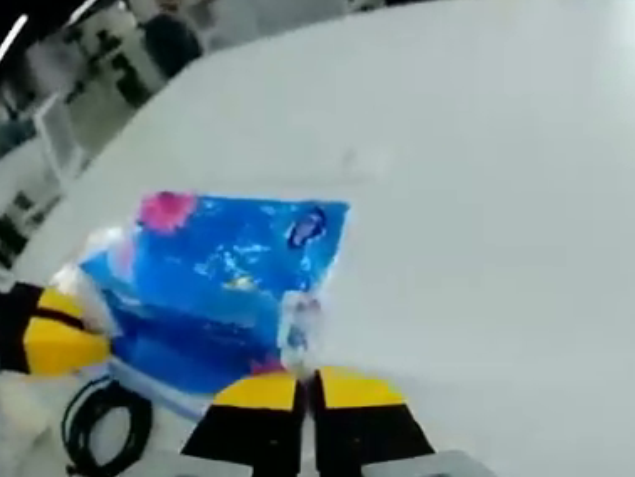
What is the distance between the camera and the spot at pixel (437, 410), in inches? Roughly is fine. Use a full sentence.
Looking through the camera, the spot at pixel (437, 410) is about 8 inches away.

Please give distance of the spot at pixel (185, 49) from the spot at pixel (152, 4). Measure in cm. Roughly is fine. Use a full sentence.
A straight line from the spot at pixel (185, 49) to the spot at pixel (152, 4) would be 62 centimeters long.

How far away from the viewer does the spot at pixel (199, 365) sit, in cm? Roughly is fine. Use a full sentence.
The distance between the lens and the spot at pixel (199, 365) is 14 centimeters.

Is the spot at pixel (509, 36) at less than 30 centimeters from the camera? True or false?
false

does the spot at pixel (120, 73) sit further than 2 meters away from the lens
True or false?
true

